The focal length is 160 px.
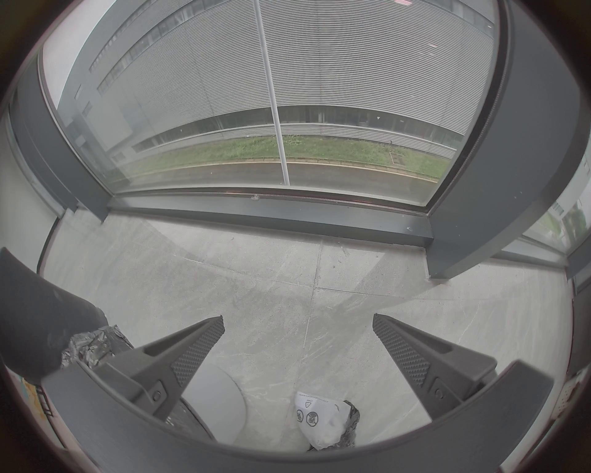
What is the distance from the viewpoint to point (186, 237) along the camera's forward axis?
0.414m

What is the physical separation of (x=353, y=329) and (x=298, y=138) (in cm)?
38.0

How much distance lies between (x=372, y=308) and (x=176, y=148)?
0.602 meters

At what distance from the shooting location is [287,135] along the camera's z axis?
27.7 cm

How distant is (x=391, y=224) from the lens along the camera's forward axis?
322 millimetres

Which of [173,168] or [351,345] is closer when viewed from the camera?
[351,345]

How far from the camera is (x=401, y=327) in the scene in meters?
0.067

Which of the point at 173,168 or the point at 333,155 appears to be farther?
the point at 173,168

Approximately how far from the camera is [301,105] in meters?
0.225

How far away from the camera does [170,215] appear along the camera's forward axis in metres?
0.453

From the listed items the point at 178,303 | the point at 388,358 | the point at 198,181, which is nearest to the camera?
the point at 388,358

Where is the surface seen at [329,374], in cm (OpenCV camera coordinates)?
(6.4, 24.8, 23.2)

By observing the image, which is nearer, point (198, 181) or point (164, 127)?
point (164, 127)

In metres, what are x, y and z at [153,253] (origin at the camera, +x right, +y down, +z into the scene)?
(-0.435, 0.049, 0.399)

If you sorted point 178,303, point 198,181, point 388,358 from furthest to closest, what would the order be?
point 198,181
point 178,303
point 388,358

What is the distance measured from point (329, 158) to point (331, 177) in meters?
0.048

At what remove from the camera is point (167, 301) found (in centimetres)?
32.1

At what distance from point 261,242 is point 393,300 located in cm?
32.3

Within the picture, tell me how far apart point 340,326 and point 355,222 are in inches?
8.44

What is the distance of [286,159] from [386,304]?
36.6cm

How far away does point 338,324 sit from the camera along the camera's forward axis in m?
0.277

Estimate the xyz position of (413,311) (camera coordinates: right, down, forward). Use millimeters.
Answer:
(247, 153, 267)

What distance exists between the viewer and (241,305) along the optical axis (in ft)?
1.021
